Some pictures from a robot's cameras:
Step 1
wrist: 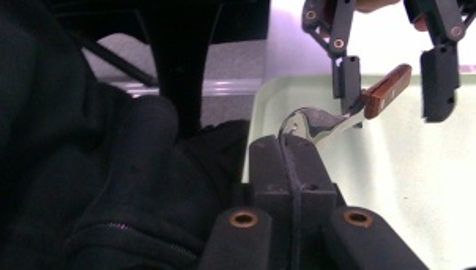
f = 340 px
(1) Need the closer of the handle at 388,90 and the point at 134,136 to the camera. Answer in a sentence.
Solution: Of the handle at 388,90 and the point at 134,136, the shallower in depth is the handle at 388,90.
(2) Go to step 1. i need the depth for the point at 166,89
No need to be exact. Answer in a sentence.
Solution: The distance between the camera and the point at 166,89 comes out to 58 cm.
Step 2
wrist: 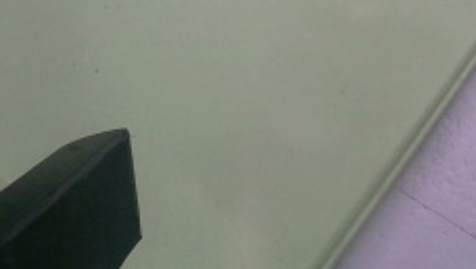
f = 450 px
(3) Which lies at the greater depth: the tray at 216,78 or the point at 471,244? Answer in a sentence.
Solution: In terms of distance to the camera, between the tray at 216,78 and the point at 471,244 the larger belongs to the tray at 216,78.
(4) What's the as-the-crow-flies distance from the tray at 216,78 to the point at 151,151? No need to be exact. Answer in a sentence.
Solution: The direct distance between the tray at 216,78 and the point at 151,151 works out to 5 cm.
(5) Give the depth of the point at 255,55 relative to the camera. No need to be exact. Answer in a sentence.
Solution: The scene depth at the point at 255,55 is 23 cm.
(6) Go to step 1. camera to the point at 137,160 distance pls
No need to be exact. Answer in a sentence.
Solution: The picture puts the point at 137,160 at a depth of 26 cm.
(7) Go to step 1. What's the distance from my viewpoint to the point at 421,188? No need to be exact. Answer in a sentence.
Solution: Relative to the camera, the point at 421,188 sits at a depth of 25 cm.
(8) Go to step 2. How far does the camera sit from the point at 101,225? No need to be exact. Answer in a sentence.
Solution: The distance between the camera and the point at 101,225 comes out to 8 cm.
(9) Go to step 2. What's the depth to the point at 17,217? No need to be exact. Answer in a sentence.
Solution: Measured from the camera, the point at 17,217 is 7 cm away.
